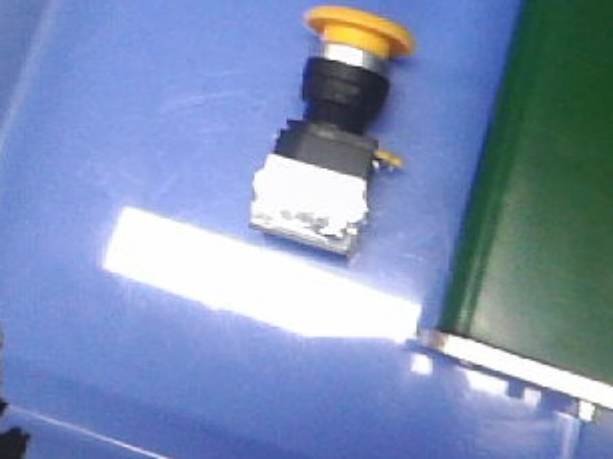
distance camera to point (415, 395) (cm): 32.6
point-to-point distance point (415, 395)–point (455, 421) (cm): 1.5
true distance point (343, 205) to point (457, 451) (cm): 8.7
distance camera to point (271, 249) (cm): 33.6
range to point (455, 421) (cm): 32.5
